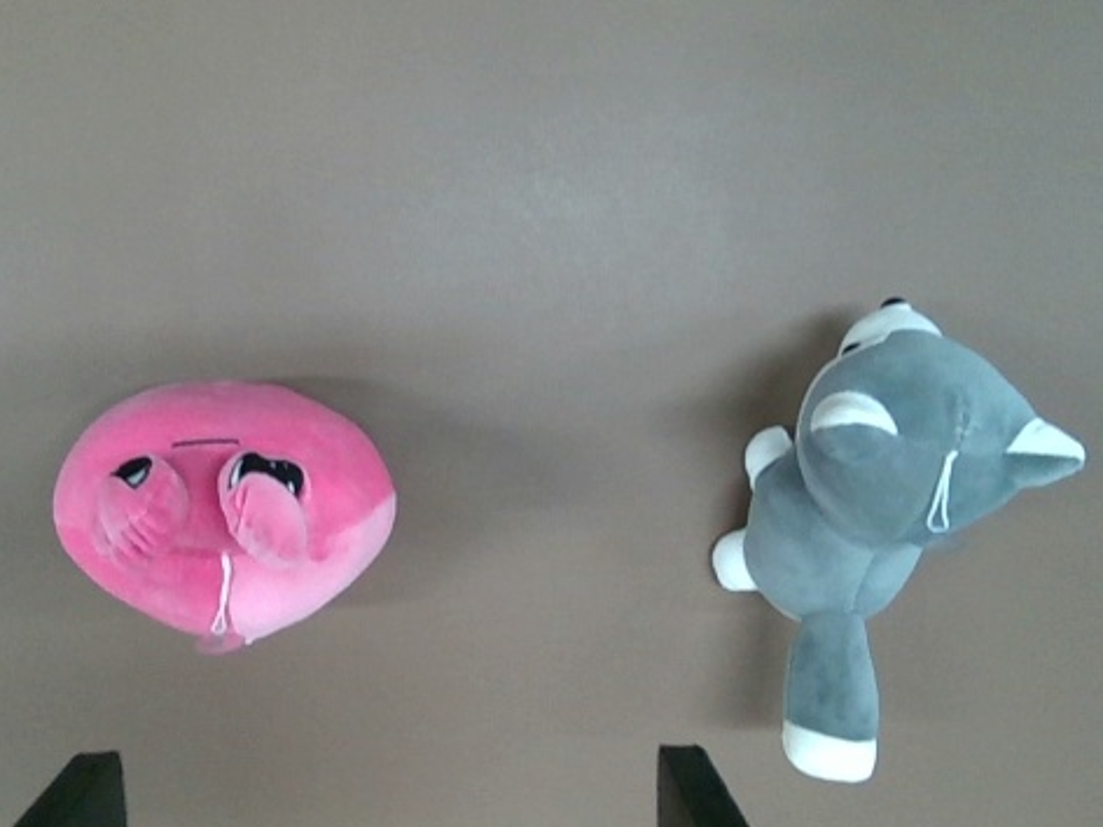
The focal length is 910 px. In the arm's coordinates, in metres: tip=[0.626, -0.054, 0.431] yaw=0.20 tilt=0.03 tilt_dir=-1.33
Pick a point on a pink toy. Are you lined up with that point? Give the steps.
Pink toy: pixel (220, 503)
Spot straight below the gripper: (428, 426)
Gap right in the image ≈ -0.101 m
Gap up in the image ≈ -0.015 m
Image right, in the arm's axes = (cos(yaw), sin(yaw)) = (cos(0.20), sin(0.20)) = (0.980, 0.199)
Image up, in the arm's axes = (-sin(yaw), cos(yaw)) = (-0.199, 0.980)
Move = gap right × image right + gap up × image up = -0.101 × (0.980, 0.199) + (-0.015) × (-0.199, 0.980) = (-0.096, -0.035) m
New position = tip + move = (0.626, -0.054) + (-0.096, -0.035) = (0.530, -0.089) m
Distance to move = √((-0.096)² + (-0.035)²) = 0.102 m
Lined up (within 0.02 m)? 0.102 ≥ 0.02, so no
